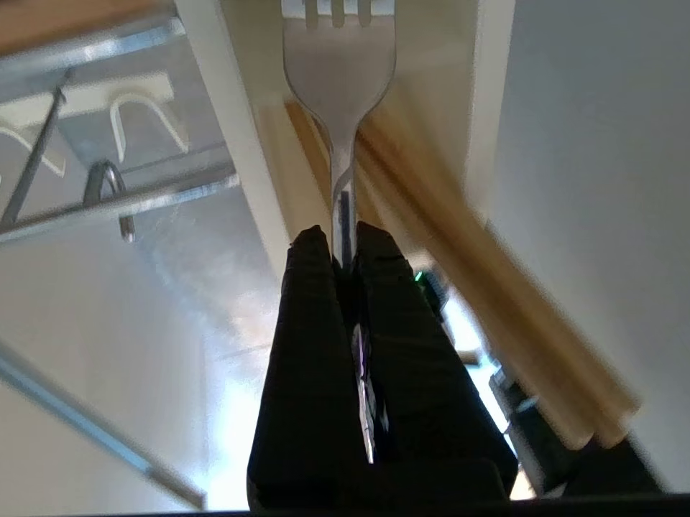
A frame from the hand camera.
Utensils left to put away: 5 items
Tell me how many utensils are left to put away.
There are 5 items left to put away.

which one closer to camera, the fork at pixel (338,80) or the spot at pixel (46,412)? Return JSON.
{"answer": "fork at pixel (338,80)"}

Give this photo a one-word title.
Cutlery

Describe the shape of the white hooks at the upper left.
The white hooks are curved, like an upside-down U.

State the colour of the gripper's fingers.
The gripper's fingers are black.

